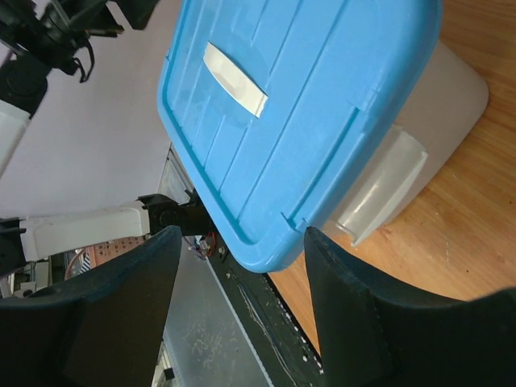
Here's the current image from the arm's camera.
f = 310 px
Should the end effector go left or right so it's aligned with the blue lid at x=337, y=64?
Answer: Right, that's it.
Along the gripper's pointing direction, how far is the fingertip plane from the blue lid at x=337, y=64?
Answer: Roughly 10.2 cm.
